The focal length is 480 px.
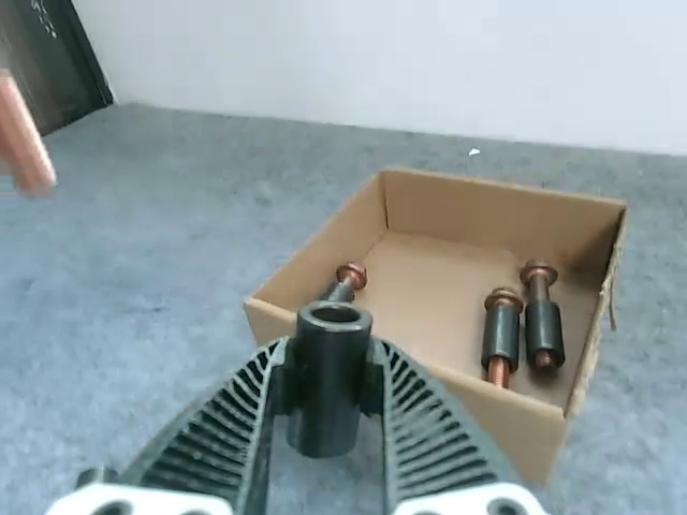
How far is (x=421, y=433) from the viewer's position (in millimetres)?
90

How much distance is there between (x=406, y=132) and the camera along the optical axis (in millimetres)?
509

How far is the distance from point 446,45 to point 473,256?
0.723ft

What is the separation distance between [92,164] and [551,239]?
19.62 inches

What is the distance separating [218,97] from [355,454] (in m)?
0.519

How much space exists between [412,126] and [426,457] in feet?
1.491

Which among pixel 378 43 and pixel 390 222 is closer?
pixel 390 222

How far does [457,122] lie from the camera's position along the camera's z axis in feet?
1.560

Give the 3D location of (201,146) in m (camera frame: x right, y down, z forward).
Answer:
(-0.177, -0.127, 0.554)

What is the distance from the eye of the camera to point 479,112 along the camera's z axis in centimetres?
45.8

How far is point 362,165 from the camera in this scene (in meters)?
0.462

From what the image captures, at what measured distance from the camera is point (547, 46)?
398 millimetres

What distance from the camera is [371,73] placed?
49.0cm

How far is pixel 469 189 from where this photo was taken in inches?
12.21

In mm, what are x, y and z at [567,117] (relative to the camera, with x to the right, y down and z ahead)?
(184, -123, 423)

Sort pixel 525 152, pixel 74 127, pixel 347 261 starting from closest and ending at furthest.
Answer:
1. pixel 347 261
2. pixel 525 152
3. pixel 74 127

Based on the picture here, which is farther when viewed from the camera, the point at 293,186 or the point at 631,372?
the point at 293,186

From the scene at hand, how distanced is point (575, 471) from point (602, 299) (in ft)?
0.247

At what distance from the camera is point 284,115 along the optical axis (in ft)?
1.905

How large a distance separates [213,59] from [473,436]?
0.596m

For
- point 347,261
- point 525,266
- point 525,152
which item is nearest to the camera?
point 525,266

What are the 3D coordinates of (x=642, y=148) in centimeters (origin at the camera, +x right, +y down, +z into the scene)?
(24.1, -9.2, 40.9)

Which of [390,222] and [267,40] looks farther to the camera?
[267,40]
